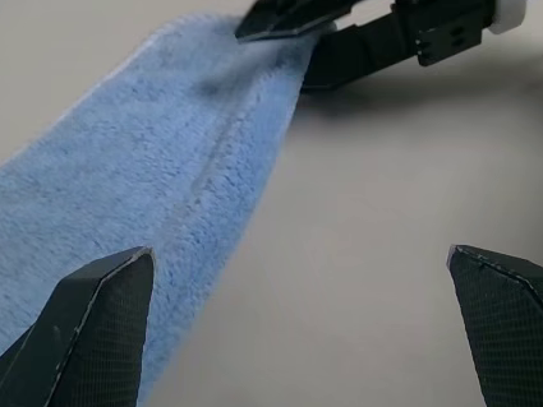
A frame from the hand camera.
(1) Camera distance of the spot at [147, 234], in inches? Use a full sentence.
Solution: Measured from the camera, the spot at [147, 234] is 7.1 inches away.
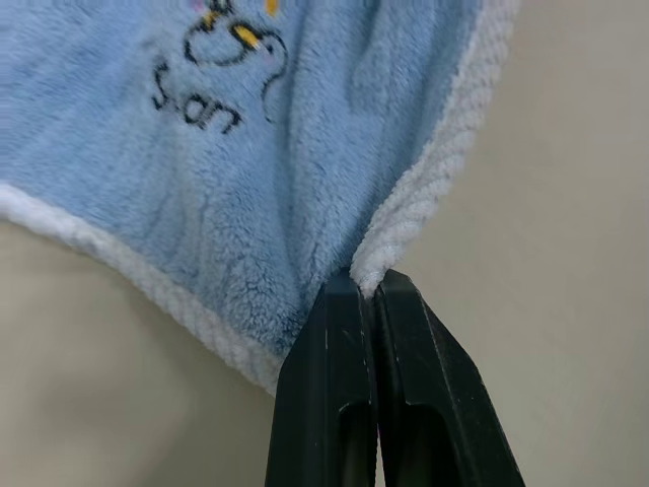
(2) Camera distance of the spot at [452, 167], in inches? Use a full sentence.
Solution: Measured from the camera, the spot at [452, 167] is 3.9 inches away.
